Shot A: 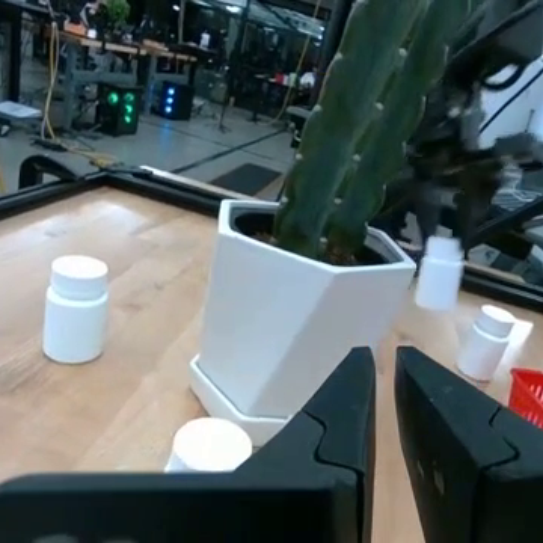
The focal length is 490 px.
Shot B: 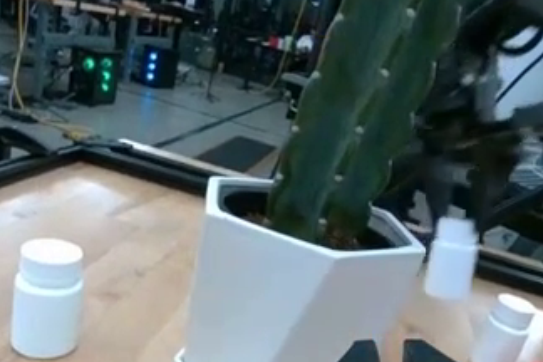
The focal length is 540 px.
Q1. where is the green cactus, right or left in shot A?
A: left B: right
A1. B

